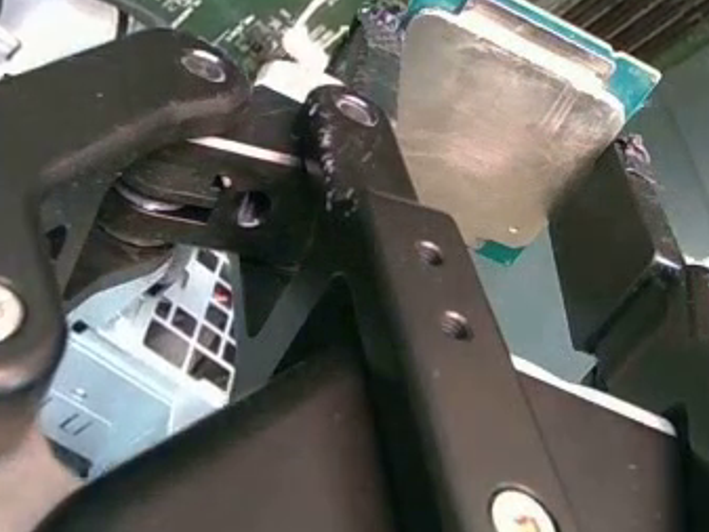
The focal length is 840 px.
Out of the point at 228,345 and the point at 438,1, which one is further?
the point at 228,345

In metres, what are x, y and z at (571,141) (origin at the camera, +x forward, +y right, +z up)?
(0.144, 0.038, 0.022)

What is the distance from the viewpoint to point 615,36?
0.997 feet

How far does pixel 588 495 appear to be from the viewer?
0.255 feet

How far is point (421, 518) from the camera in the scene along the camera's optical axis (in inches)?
2.55

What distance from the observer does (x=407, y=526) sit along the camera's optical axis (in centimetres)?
6.6

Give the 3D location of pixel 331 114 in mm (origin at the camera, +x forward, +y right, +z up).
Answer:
(108, -3, 20)

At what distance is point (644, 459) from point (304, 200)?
0.05m

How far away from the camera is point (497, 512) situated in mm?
64

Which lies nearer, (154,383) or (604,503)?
(604,503)

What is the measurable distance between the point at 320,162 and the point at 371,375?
0.104 feet

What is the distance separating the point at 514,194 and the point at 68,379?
23.7 centimetres

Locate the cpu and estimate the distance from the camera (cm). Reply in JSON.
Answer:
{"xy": [508, 123], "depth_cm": 14.2}

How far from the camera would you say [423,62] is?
0.14m

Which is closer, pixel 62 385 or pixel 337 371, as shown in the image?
pixel 337 371

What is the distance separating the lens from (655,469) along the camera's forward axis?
0.09 m

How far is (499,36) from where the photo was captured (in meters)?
0.13
